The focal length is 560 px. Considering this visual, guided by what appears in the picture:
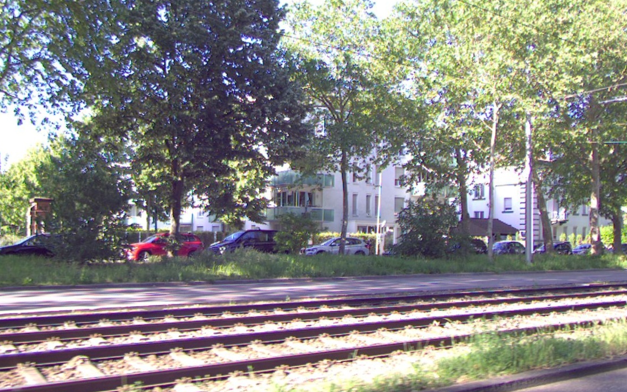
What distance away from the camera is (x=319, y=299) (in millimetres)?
12860

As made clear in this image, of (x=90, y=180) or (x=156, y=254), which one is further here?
(x=156, y=254)

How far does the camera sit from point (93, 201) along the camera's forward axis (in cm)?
2023

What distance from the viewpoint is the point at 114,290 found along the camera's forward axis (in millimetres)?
13843

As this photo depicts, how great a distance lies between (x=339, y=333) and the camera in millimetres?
8902

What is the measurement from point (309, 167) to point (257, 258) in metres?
9.93

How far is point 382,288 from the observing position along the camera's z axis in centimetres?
1556

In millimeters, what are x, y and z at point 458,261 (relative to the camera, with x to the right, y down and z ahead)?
(7142, 3234, 29571)

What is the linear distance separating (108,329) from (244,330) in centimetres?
212

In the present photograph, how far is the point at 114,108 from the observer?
2609 cm

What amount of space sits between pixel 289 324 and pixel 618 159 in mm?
51518

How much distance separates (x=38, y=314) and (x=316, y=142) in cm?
2316

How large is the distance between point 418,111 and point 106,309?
2557 centimetres

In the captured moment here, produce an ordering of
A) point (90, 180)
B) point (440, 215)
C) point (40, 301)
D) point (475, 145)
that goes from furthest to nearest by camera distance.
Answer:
point (475, 145)
point (440, 215)
point (90, 180)
point (40, 301)

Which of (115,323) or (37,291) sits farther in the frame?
(37,291)

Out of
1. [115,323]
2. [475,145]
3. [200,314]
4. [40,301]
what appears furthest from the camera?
[475,145]

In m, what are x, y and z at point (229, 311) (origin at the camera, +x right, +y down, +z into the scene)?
(-1.69, 2.21, 11.02)

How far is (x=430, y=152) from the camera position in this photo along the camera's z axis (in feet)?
124

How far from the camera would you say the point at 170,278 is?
725 inches

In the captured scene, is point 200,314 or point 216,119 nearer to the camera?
point 200,314

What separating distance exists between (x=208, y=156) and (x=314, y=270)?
6.89 metres

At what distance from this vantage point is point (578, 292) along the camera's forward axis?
662 inches

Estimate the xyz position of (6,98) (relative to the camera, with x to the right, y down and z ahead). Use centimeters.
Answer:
(-1357, -420, 2340)
